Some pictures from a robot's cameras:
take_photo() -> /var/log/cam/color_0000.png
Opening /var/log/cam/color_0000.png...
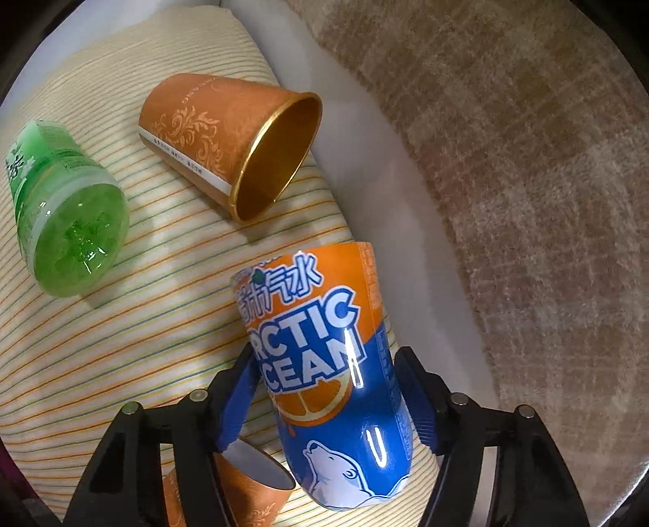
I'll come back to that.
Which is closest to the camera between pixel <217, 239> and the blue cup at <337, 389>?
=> That's the blue cup at <337, 389>.
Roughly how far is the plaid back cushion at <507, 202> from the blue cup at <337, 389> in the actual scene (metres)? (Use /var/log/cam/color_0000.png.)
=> About 0.084 metres, straight-line.
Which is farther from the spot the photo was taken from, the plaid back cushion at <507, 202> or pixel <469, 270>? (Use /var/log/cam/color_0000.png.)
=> Pixel <469, 270> lies farther out.
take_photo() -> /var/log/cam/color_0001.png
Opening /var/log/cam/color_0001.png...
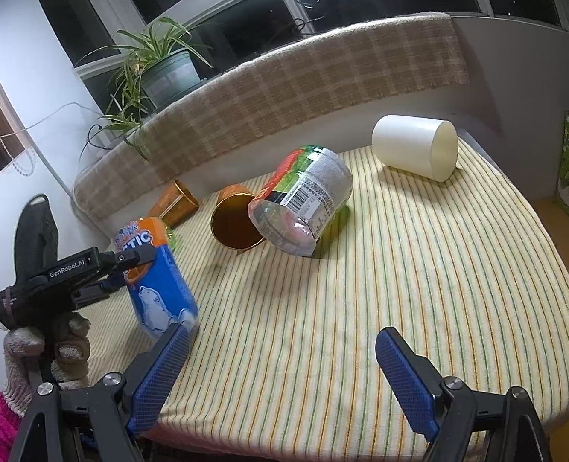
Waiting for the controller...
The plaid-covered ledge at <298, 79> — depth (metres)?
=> Maybe 0.358 metres.
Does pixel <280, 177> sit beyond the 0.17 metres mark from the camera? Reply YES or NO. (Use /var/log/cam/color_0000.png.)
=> NO.
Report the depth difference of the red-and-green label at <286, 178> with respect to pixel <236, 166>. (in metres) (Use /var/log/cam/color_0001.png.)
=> Depth difference is -0.229 metres.
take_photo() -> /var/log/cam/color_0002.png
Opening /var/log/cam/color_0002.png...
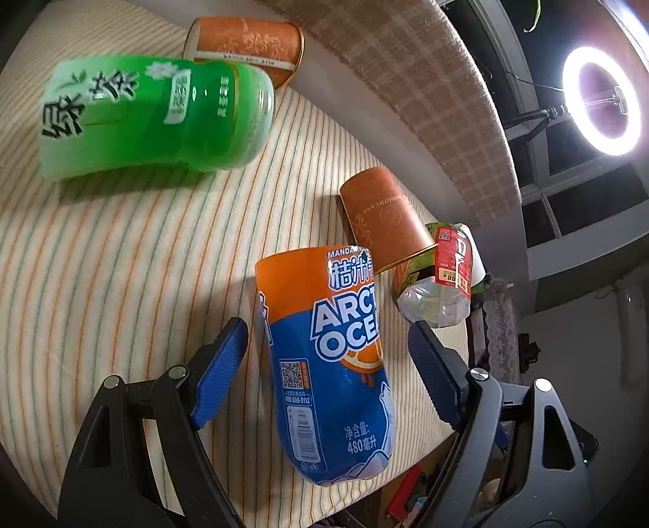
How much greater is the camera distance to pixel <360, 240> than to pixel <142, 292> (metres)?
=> Close to 0.112 metres.
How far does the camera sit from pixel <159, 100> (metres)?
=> Roughly 0.070 metres from the viewpoint.
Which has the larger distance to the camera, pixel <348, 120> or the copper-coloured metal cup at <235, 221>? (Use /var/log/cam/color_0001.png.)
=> Pixel <348, 120>, I'd say.
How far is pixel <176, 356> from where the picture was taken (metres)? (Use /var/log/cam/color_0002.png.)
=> The depth is 0.103 metres.
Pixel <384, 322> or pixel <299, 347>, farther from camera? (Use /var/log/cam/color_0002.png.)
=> Farther: pixel <384, 322>
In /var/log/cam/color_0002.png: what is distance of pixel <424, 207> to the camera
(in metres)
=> About 0.447 metres from the camera.
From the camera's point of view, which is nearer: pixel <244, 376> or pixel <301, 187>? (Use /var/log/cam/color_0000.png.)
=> The closer one is pixel <244, 376>.
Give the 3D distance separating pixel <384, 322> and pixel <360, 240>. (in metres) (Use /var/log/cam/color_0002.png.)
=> Approximately 0.091 metres.
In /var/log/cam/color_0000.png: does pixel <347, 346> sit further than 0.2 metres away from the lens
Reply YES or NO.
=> NO.
